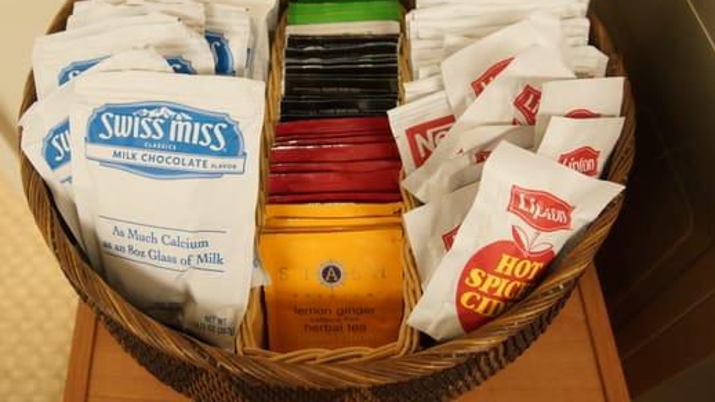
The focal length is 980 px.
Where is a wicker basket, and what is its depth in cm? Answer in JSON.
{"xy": [327, 365], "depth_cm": 42.1}
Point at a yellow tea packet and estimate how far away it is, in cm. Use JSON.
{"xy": [333, 283], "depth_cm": 49.0}
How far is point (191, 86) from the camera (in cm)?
47.1
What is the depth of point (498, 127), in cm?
47.4
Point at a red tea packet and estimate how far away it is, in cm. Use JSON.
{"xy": [333, 183], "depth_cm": 50.1}
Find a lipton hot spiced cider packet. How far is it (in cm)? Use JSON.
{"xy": [508, 239], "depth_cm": 44.0}
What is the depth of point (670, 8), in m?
0.515
